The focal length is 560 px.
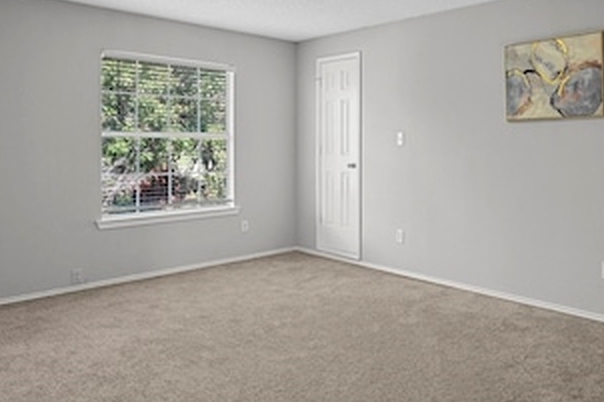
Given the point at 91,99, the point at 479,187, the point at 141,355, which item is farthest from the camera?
the point at 91,99

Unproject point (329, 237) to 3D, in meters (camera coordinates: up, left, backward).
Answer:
(-0.37, -0.34, -6.14)

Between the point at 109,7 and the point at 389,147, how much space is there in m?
2.72

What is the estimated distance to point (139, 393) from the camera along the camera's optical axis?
10.5 ft

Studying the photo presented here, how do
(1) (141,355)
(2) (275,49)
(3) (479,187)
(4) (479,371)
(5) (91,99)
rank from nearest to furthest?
(4) (479,371) < (1) (141,355) < (3) (479,187) < (5) (91,99) < (2) (275,49)

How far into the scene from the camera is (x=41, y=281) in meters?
5.18

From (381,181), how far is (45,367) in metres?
3.00

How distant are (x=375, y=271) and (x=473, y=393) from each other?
2.66m

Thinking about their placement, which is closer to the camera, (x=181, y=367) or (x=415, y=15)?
(x=181, y=367)

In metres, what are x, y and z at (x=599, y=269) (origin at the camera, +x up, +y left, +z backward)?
(-0.50, -2.10, -3.65)

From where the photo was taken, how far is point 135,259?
221 inches

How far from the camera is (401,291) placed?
4.71 metres

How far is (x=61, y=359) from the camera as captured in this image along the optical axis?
3.75m

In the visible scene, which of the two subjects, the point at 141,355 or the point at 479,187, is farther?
the point at 479,187

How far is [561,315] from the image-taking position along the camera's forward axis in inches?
151

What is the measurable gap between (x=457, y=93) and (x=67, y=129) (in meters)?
3.26

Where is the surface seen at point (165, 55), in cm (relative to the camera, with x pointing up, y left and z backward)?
(140, 122, -559)

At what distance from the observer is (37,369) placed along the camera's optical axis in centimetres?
363

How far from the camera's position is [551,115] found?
383cm

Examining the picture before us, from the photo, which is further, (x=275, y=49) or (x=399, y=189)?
(x=275, y=49)

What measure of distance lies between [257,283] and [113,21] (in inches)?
104

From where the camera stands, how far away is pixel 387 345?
11.6 ft

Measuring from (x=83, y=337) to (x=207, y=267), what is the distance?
6.31ft
